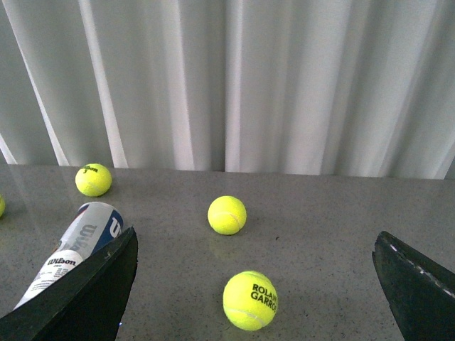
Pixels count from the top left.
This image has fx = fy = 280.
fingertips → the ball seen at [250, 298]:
26 centimeters.
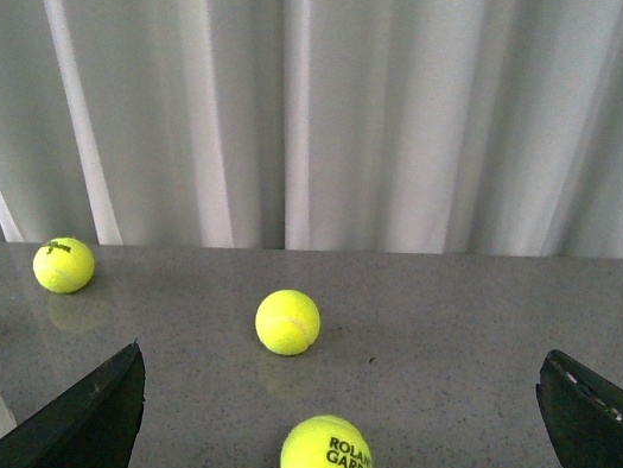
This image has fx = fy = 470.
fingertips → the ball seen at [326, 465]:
26 centimeters.
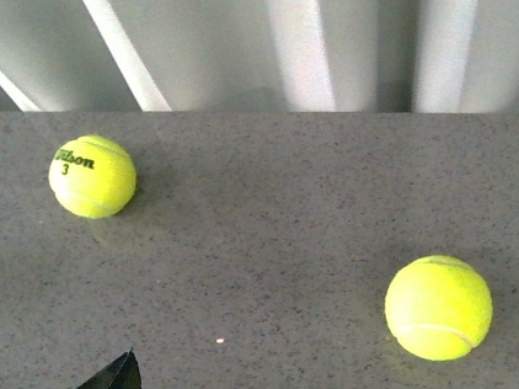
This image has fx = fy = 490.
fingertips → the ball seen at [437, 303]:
21 centimeters.
